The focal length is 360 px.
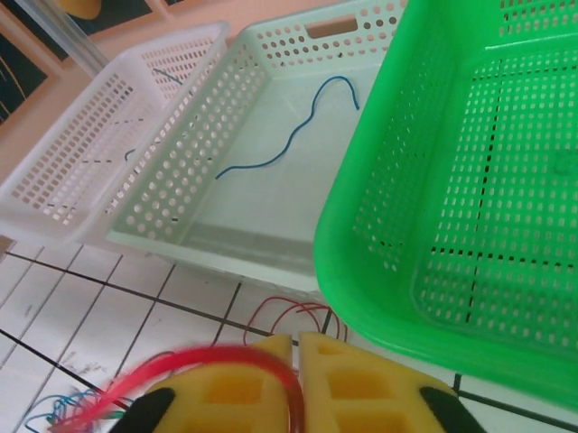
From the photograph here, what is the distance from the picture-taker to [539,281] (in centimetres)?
23.6

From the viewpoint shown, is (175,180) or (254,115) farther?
(254,115)

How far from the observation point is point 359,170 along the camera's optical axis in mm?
236

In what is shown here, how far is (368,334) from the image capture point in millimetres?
173

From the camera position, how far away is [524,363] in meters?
0.141

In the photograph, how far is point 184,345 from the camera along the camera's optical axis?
1.107ft

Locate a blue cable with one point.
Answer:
(291, 139)

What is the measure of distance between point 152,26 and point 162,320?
1.801 feet

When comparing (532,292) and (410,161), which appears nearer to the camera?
(532,292)

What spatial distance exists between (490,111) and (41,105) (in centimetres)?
78.8

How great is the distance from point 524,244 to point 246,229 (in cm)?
25.1

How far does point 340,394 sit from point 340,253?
0.455 feet

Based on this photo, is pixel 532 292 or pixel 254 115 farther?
pixel 254 115

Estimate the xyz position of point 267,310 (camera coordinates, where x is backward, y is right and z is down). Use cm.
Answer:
(-31.9, -1.9, 8.1)

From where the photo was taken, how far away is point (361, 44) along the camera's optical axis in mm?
427

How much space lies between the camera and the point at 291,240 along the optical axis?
1.142 feet

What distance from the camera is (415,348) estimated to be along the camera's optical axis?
0.160m

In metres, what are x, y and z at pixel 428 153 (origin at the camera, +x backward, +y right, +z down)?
(-0.311, 0.122, -0.058)
